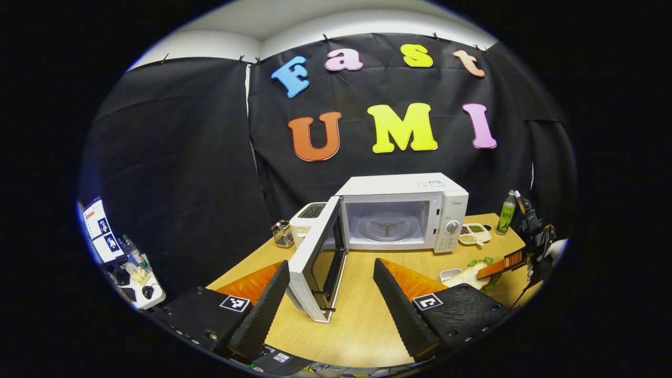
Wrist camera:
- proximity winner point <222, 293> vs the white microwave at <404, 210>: point <222, 293>
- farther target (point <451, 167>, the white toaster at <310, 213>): point <451, 167>
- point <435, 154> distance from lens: 766mm
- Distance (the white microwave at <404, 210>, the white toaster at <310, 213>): 395mm
